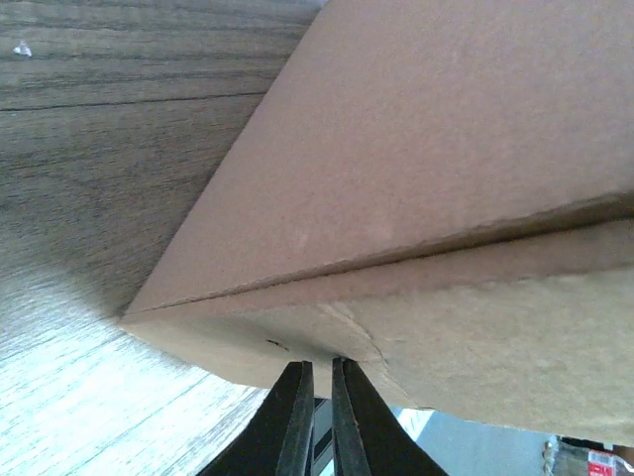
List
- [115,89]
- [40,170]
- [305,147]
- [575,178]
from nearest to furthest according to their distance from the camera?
[575,178] → [305,147] → [40,170] → [115,89]

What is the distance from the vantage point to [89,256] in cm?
16.0

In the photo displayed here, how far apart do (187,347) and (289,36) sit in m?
0.213

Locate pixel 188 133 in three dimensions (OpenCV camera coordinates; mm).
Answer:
(-68, -55, 198)

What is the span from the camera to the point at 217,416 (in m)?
0.201

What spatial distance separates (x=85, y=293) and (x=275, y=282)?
0.114 metres

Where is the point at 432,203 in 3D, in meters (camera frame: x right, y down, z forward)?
(0.018, -0.006, 0.063)

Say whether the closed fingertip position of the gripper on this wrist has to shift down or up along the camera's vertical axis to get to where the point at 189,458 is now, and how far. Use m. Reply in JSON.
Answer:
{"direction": "down", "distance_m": 0.071}

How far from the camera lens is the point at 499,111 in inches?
2.60

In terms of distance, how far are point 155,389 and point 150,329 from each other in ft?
0.156

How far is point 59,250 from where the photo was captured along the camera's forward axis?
152 mm

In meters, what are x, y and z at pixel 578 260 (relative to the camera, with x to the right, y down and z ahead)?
(0.030, 0.002, 0.044)

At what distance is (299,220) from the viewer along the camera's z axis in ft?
0.303

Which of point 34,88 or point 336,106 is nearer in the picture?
point 336,106

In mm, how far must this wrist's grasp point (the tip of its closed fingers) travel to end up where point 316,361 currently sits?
11

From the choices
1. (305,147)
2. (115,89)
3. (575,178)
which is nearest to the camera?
(575,178)

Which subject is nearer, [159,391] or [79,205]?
[79,205]

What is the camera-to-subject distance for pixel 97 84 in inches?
6.56

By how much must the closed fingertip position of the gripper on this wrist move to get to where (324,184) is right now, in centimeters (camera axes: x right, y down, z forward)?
(0.0, -4.8, 0.0)

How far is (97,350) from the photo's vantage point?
16.0 cm

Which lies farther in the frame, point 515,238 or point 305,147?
point 305,147

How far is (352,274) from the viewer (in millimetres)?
70

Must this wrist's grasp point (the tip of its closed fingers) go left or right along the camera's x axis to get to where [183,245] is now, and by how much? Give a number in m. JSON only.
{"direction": "left", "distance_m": 0.057}

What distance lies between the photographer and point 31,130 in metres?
0.147

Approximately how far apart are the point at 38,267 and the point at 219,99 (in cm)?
12.3
